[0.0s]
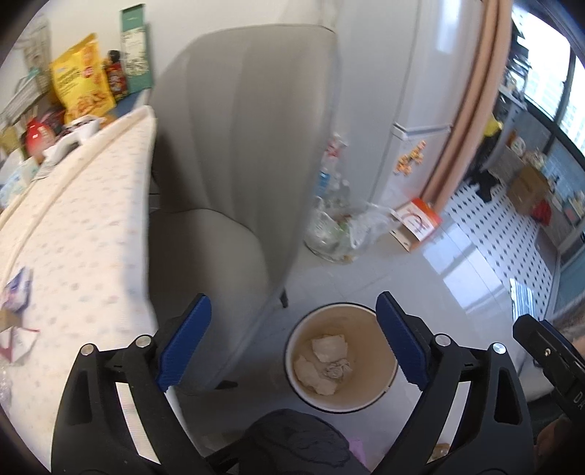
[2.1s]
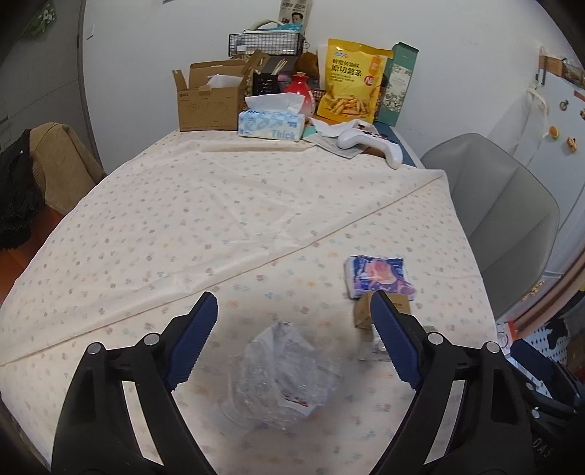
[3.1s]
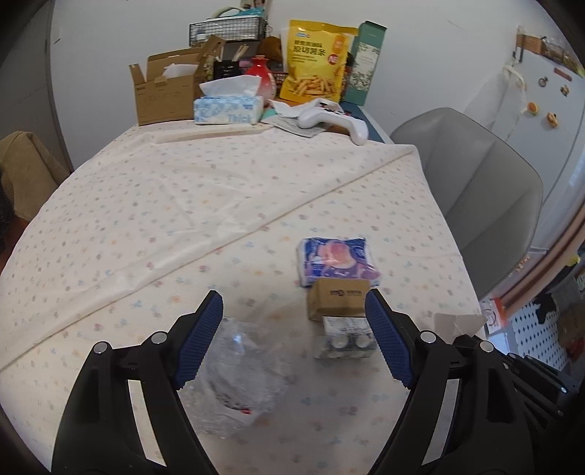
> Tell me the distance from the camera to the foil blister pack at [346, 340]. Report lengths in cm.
13.7cm
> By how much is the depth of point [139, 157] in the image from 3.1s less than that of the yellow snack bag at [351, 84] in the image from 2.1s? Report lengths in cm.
25.5cm
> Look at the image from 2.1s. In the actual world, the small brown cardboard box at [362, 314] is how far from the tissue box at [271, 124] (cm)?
40.0cm
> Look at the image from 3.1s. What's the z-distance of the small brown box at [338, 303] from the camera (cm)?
15.3cm
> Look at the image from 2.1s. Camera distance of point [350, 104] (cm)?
59.7cm
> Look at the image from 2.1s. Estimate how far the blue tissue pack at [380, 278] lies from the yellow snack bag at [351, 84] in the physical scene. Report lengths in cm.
61.3cm
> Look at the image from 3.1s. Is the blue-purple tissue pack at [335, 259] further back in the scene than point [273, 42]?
no
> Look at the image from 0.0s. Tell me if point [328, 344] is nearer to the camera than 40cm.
no
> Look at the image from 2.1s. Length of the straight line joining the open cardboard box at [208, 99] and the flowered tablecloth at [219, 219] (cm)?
35.1cm
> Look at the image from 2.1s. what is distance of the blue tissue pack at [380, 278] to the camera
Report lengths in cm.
20.8cm
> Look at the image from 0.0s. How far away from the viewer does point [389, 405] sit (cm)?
60.6cm
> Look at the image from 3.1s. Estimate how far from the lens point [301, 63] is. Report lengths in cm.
52.1cm
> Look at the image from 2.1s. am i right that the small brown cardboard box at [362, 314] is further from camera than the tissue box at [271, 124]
no
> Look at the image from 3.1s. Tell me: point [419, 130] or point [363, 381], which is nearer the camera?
point [363, 381]
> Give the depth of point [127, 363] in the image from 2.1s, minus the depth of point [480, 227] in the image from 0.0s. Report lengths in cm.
-112.0cm
